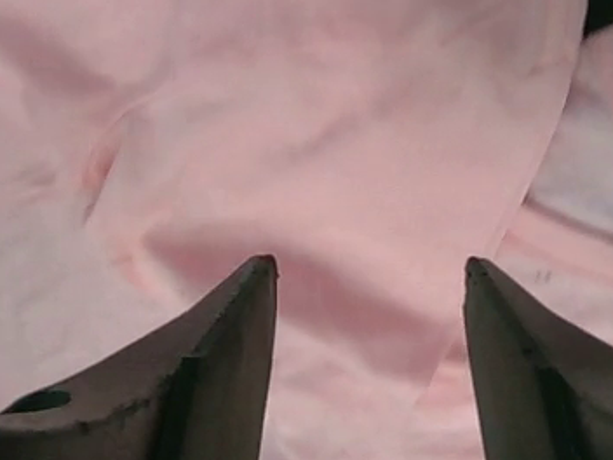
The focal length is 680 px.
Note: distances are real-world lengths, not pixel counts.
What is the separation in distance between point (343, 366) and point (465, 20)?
0.174 metres

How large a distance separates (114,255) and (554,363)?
0.282m

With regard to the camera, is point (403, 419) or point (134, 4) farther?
point (403, 419)

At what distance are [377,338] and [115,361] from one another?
0.198m

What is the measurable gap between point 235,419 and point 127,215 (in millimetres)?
218

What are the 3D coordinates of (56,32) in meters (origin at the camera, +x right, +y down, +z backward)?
(-0.092, -0.074, -0.258)

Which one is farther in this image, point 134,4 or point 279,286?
point 279,286

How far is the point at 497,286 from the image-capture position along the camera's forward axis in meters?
0.121

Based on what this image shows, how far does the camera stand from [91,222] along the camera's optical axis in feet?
1.088

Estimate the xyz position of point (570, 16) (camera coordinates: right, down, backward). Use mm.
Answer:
(68, -55, -166)

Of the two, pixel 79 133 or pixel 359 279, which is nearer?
pixel 359 279

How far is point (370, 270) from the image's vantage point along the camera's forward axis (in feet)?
0.857

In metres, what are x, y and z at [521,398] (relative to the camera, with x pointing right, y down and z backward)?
(0.029, 0.023, -0.092)

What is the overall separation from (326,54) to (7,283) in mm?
278

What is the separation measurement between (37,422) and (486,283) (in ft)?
0.271

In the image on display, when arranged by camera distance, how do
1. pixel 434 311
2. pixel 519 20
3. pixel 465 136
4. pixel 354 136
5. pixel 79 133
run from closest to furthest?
1. pixel 519 20
2. pixel 465 136
3. pixel 354 136
4. pixel 434 311
5. pixel 79 133

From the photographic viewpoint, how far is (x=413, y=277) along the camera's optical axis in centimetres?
25.2

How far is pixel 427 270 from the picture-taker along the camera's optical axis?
0.246 m

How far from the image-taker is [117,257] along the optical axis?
0.339m

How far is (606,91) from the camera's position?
0.565 ft

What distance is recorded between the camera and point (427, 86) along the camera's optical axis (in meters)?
0.201

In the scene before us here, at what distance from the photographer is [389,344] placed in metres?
0.281

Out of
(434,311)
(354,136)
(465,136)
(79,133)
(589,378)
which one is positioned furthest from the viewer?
(79,133)
